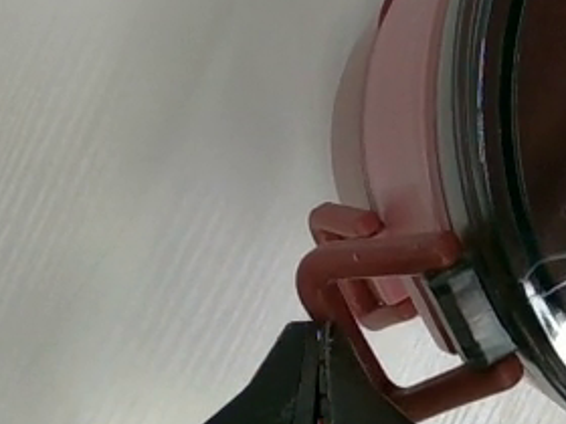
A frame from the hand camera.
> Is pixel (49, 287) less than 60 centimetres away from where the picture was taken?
yep
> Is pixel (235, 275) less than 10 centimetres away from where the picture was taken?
nope
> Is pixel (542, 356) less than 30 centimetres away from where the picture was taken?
yep
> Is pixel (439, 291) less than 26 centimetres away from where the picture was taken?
yep
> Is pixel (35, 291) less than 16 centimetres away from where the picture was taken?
nope
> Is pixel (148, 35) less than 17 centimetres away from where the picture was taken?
nope
